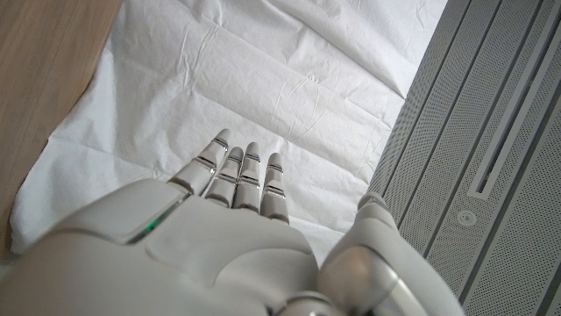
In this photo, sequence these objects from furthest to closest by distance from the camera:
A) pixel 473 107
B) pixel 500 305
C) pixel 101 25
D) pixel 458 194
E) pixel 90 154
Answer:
pixel 473 107
pixel 458 194
pixel 500 305
pixel 90 154
pixel 101 25

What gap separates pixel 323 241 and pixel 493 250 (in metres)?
0.834

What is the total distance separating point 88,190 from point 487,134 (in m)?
1.678

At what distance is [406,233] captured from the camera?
121.2cm

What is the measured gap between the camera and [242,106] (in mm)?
553

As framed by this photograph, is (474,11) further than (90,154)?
Yes

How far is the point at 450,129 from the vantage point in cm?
120.7

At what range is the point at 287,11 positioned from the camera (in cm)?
54.5

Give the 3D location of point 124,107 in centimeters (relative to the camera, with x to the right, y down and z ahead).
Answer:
(-37.3, -12.4, 47.4)

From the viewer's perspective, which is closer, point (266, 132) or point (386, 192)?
point (266, 132)

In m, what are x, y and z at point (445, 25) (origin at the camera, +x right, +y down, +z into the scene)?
(1.288, -0.968, 1.479)

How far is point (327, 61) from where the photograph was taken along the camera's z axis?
0.622 m

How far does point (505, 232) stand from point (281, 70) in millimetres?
1180

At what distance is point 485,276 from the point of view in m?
0.874

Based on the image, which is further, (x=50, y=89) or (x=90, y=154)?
(x=90, y=154)

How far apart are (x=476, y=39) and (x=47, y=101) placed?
81.22 inches

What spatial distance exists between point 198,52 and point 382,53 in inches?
22.89

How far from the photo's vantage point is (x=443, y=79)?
136.5cm

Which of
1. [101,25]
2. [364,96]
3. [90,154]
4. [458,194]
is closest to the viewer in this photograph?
[101,25]

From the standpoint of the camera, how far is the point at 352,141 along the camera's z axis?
68.3 centimetres

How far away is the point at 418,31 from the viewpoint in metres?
0.694

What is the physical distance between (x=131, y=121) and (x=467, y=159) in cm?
153.9

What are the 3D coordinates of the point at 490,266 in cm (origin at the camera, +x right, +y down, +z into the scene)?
(96.1, 43.1, 87.3)
